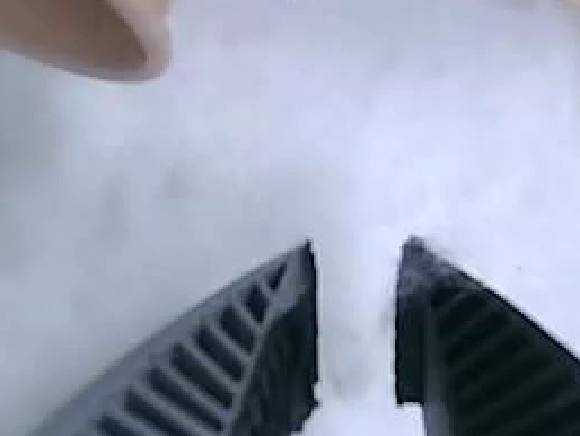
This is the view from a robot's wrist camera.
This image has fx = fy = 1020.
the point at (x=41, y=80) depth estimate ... 14.2 cm
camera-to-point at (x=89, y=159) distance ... 14.1 cm
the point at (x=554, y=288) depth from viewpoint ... 13.8 cm
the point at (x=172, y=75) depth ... 14.2 cm
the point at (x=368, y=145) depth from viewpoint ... 14.0 cm
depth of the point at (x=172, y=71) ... 14.1 cm
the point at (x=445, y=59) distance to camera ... 14.0 cm
